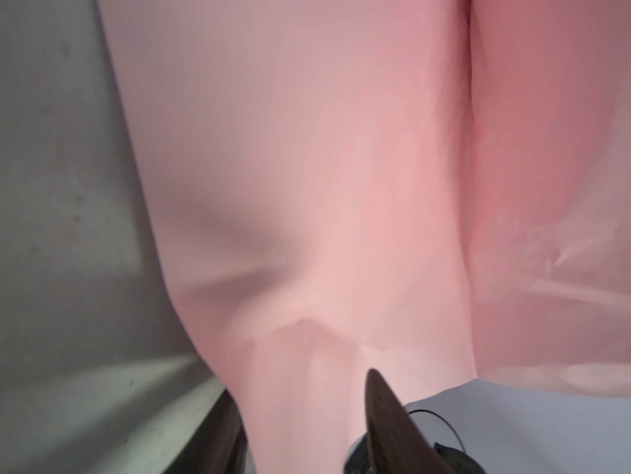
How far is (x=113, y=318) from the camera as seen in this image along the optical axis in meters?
0.067

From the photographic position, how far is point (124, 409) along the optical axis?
7.6cm

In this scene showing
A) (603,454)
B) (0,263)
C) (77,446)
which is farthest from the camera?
(603,454)

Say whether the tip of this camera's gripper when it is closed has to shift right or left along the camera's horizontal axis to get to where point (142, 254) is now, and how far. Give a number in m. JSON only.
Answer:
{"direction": "left", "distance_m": 0.041}

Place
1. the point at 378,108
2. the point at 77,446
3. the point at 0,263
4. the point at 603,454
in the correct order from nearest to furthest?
1. the point at 0,263
2. the point at 77,446
3. the point at 378,108
4. the point at 603,454

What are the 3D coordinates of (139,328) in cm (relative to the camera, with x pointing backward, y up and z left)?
(-7.3, -2.3, 4.8)

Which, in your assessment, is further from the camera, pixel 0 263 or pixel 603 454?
pixel 603 454

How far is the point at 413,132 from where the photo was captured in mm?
152

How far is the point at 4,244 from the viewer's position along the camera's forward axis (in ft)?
0.153

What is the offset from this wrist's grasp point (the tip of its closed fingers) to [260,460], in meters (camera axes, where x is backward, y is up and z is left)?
(-0.012, -0.033, 0.019)

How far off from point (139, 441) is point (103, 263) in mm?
59

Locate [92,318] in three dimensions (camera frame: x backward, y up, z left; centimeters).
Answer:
(-6.3, -1.8, 5.3)

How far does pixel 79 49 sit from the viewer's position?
0.046 metres

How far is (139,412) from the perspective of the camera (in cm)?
8.1

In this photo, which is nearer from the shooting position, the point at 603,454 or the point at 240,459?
the point at 240,459

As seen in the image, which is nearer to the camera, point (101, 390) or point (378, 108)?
point (101, 390)

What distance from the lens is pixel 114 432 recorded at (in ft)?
0.249

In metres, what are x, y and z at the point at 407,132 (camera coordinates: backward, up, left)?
(-0.148, 0.054, -0.051)

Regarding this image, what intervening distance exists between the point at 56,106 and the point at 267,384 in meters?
0.106

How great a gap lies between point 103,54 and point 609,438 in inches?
32.31

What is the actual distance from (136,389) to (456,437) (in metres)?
0.802

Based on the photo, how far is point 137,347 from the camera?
0.074 m

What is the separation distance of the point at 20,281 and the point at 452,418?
2.706ft

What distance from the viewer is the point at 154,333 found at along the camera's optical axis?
0.076 m

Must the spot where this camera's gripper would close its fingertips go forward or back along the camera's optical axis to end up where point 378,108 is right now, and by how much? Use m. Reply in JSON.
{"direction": "forward", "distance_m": 0.026}

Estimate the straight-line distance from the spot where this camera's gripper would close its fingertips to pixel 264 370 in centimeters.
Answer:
2.4
